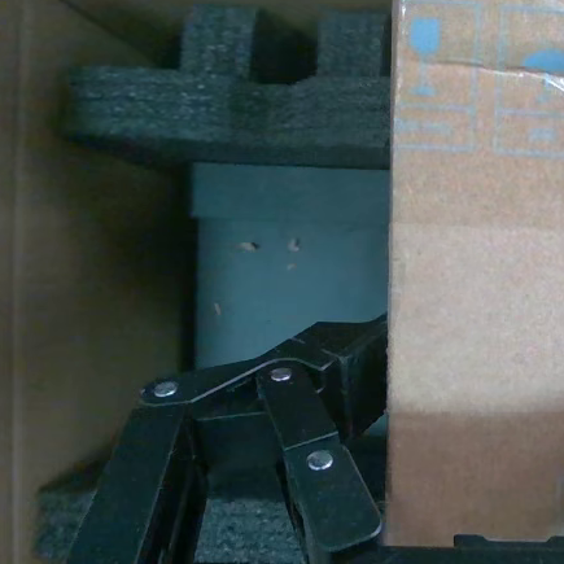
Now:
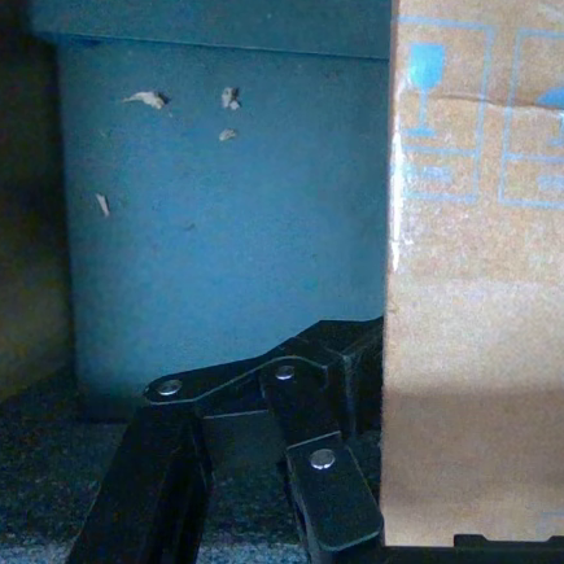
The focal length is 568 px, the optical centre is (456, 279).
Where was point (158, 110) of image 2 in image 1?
[252, 253]
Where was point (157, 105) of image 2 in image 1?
[251, 250]
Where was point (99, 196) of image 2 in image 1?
[215, 303]
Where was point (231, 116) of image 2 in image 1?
[294, 255]
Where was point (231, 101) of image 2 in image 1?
[294, 246]
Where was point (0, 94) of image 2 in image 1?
[162, 245]
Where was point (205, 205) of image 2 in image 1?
[276, 309]
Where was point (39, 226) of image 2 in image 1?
[173, 321]
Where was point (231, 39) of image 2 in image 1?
[296, 217]
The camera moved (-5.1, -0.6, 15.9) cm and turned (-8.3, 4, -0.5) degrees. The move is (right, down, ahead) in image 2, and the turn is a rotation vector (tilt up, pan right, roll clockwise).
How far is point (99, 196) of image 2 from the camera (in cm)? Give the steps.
Same point in image 1: (215, 303)
Lens distortion: small
With the camera's turn undone = (215, 303) rotated by (8.3, -4, 0.5) degrees = (166, 218)
Disparity in x = 166 - 99 = 67 px
Pixels from centre = 166 - 456 = -290 px
Depth = (focal length × move right - pixels from centre × move ahead) / disparity = (568 × (-5.1) - (-290) × 15.9) / 67 = (-2896.8 - (-4611)) / 67 = 1714.2 / 67 = 25.6 cm
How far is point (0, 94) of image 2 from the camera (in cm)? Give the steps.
Same point in image 1: (162, 245)
Lens distortion: too large to triangulate
Estimated depth ≈ 25.8 cm
